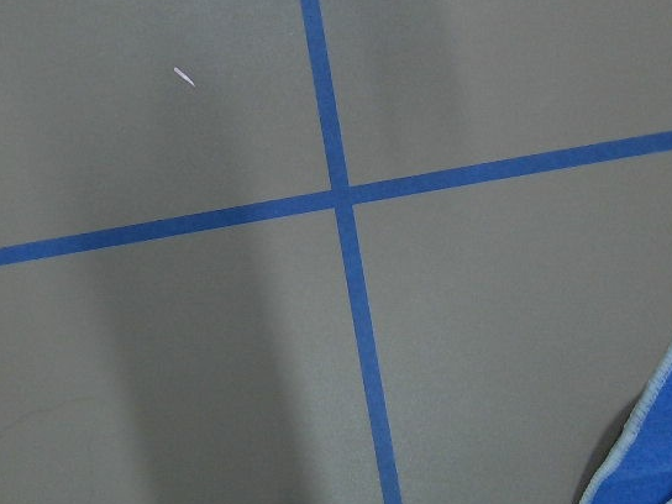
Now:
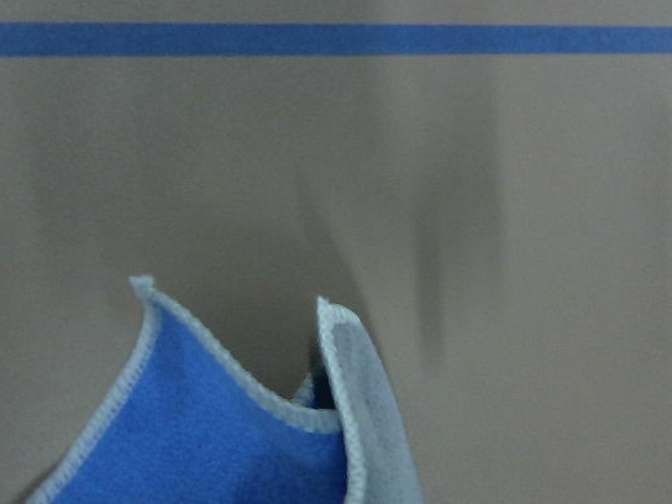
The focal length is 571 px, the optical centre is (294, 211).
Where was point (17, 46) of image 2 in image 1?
[599, 155]
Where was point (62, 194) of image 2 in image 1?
[629, 236]
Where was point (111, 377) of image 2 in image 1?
[664, 342]
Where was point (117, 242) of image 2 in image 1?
[663, 261]
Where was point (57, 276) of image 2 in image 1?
[629, 283]
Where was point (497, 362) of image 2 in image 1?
out of view
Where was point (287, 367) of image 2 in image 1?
out of view
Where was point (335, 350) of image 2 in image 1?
out of view
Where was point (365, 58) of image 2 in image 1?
out of view
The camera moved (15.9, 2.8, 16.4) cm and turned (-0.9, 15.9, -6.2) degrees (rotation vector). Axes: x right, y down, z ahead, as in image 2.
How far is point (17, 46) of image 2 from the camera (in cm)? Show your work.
Match in image 1: (599, 155)
Lens distortion: small
With the camera's turn undone = (599, 155) rotated by (0.9, -15.9, 6.2) degrees = (422, 174)
Parallax in x = 422 - 17 = 405 px
Pixels from centre = 422 - 294 = 128 px
Depth = (focal length × move right - pixels from centre × move ahead) / parallax = (571 × 15.9 - 128 × 16.4) / 405 = (9078.9 - 2099.2) / 405 = 6979.7 / 405 = 17.2 cm
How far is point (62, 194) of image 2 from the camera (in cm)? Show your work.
Match in image 1: (629, 236)
Lens distortion: small
With the camera's turn undone = (629, 236) rotated by (0.9, -15.9, 6.2) degrees = (438, 249)
Parallax in x = 438 - 62 = 376 px
Pixels from centre = 438 - 294 = 144 px
Depth = (focal length × move right - pixels from centre × move ahead) / parallax = (571 × 15.9 - 144 × 16.4) / 376 = (9078.9 - 2361.6) / 376 = 6717.3 / 376 = 17.9 cm
